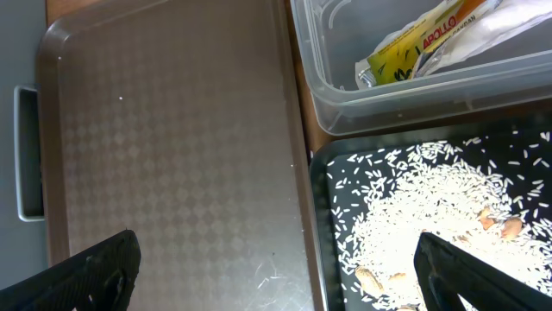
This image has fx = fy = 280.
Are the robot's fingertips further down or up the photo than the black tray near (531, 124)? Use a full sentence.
The robot's fingertips are further down in the photo.

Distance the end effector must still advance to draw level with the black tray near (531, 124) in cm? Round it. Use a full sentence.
Along the gripper's pointing direction, the black tray lies ahead of the fingertips by 13 cm.

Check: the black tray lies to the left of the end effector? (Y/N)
N

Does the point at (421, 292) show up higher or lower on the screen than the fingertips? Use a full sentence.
In the photo, the point at (421, 292) appears lower than the fingertips.

